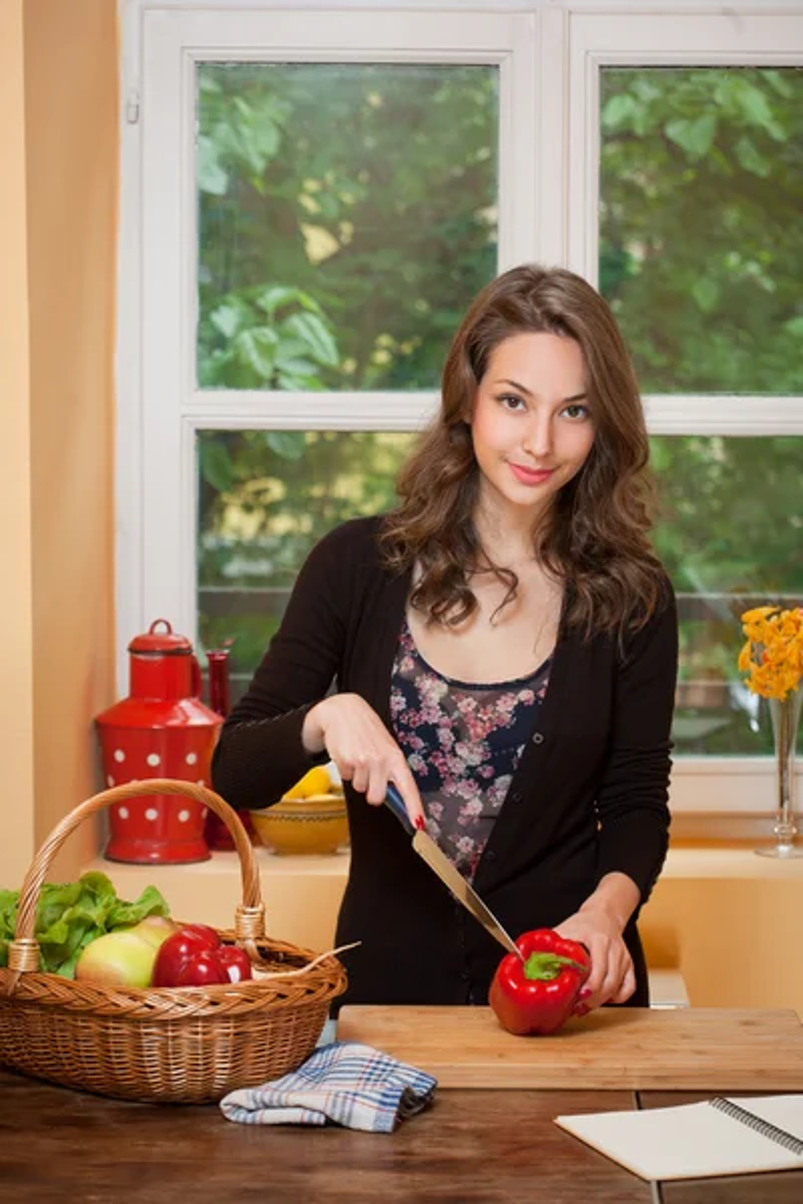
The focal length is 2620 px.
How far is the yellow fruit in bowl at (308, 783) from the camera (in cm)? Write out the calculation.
Edges: (283, 796), (332, 783)
Real size ≈ 7.3 cm
Size in the image = √((332 - 283)² + (796 - 783)²) = 51 px
Distance from the camera = focal length · real size / size in the image = 2620 · 7.3 / 51 = 375.0 cm
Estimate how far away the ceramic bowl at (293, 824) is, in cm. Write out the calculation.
Edges: (254, 832), (347, 821)
Real size ≈ 13.5 cm
Size in the image = √((347 - 254)² + (832 - 821)²) = 94 px
Distance from the camera = focal length · real size / size in the image = 2620 · 13.5 / 94 = 376.3 cm
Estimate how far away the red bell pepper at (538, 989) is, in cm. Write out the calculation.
Edges: (538, 929), (538, 1036)
Real size ≈ 9.9 cm
Size in the image = 1036 - 929 = 107 px
Distance from the camera = focal length · real size / size in the image = 2620 · 9.9 / 107 = 242.4 cm
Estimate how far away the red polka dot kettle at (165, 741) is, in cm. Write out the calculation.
Edges: (157, 620), (157, 864)
Real size ≈ 34.8 cm
Size in the image = 864 - 620 = 244 px
Distance from the camera = focal length · real size / size in the image = 2620 · 34.8 / 244 = 373.7 cm
